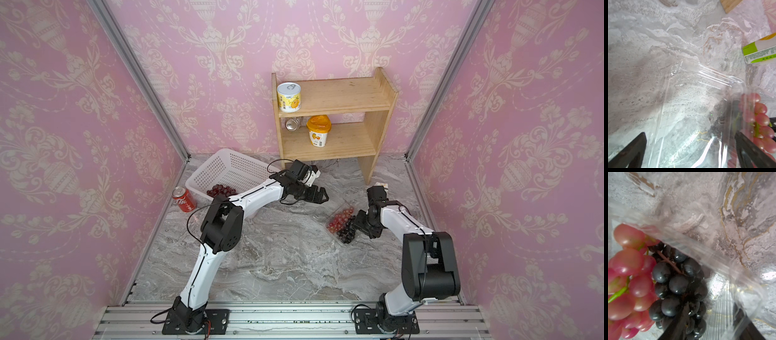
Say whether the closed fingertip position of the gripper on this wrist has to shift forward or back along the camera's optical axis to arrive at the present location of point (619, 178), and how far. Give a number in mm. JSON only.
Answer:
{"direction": "forward", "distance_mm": 38}

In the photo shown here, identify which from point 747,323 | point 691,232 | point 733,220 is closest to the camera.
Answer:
point 747,323

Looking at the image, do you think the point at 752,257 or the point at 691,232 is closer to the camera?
the point at 752,257

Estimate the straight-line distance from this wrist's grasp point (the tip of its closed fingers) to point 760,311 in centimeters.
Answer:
6.5

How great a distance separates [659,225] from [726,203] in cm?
8.4

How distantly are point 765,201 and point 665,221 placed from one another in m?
0.108

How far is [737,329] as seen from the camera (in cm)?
6.2

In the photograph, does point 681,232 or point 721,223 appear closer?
point 721,223

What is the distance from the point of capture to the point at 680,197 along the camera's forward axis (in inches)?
4.14

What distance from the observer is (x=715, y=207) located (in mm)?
92

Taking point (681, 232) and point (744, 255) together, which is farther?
point (681, 232)

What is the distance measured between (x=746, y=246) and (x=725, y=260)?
26mm

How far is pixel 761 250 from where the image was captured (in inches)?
3.28

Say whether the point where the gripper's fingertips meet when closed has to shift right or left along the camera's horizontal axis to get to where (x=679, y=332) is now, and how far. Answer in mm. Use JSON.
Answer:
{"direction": "left", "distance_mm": 27}

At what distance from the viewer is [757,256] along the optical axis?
0.284 feet

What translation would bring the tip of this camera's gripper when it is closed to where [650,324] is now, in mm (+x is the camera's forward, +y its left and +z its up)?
(23, 63, -22)

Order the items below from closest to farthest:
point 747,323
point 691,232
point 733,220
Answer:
point 747,323 → point 733,220 → point 691,232

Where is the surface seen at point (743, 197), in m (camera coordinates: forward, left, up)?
(0.079, -0.047, 0.050)

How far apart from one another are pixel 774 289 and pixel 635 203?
0.627ft

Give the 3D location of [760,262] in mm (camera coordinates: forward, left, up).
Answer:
(87, -71, -7)

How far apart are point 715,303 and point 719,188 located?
0.417 feet

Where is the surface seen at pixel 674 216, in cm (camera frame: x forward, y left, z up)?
(11.5, 1.9, 4.3)

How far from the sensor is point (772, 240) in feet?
0.252

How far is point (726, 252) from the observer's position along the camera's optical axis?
0.100 metres

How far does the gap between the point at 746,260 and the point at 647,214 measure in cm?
13.1

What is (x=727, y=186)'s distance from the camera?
0.082 meters

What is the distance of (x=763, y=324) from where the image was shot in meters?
0.104
